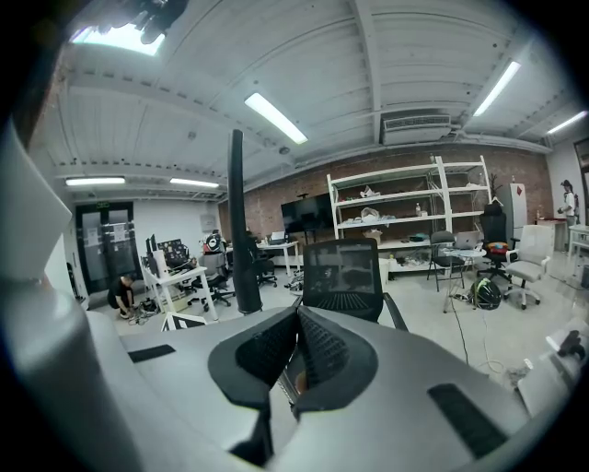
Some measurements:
Q1. Depth of the point at [394, 123] from the viewer?
A1. 6 feet

Q2. camera to the point at [289, 244] distance pls
A2. 11 feet

Q3. Tell me how far into the scene the point at [306, 228] sits, measured from the camera.
A3. 11 feet

